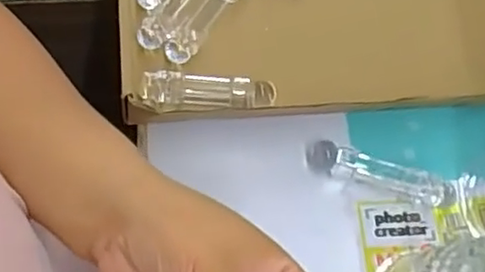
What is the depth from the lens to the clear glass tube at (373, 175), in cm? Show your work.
Opposite edges: (305, 151), (454, 200)
True size across the view ≈ 10.7 cm
Apparent size = √((454 - 305)² + (200 - 151)²) = 157 px
Focal length ≈ 620 px
Distance = focal length · true size / apparent size = 620 · 10.7 / 157 = 42.3 cm
